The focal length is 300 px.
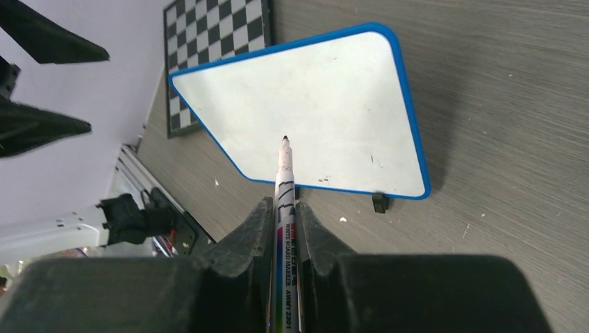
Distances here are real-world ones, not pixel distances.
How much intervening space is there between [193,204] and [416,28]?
1.694 ft

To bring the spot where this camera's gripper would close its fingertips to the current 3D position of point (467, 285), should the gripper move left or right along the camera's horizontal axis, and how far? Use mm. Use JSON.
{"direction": "right", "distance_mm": 22}

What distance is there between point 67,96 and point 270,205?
769 mm

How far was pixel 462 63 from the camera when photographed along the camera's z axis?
34.6cm

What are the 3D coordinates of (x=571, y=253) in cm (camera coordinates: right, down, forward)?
(26.9, 8.0, 28.5)

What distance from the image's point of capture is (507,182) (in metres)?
0.316

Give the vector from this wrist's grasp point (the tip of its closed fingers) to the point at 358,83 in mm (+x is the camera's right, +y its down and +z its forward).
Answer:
(62, -94, 113)

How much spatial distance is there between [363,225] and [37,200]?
813mm

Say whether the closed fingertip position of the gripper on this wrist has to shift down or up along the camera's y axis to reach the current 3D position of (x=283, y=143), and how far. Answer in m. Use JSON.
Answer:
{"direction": "up", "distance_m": 0.034}

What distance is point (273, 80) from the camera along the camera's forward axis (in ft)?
0.998

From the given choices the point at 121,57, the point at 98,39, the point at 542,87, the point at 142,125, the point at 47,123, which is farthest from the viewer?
the point at 142,125

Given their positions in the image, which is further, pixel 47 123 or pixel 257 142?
pixel 257 142

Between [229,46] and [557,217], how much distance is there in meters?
0.538

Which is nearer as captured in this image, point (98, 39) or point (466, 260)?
point (466, 260)

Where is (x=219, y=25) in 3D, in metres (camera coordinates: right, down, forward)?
(-0.139, -0.282, 0.579)

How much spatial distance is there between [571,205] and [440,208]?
0.383 ft

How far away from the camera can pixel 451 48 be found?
354 millimetres

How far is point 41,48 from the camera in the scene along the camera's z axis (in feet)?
0.991

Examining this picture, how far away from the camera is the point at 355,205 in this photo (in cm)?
41.9

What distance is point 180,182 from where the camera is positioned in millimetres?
673

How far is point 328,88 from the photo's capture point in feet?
0.923

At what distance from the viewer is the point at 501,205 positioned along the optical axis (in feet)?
1.045

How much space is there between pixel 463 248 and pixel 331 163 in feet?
0.584

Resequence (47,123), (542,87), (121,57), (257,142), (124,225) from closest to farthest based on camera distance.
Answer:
(47,123) < (542,87) < (257,142) < (124,225) < (121,57)

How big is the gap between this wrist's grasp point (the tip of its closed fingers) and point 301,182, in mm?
291

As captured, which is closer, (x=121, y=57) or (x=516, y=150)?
(x=516, y=150)

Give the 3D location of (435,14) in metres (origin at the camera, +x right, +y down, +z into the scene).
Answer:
(0.178, -0.191, 0.365)
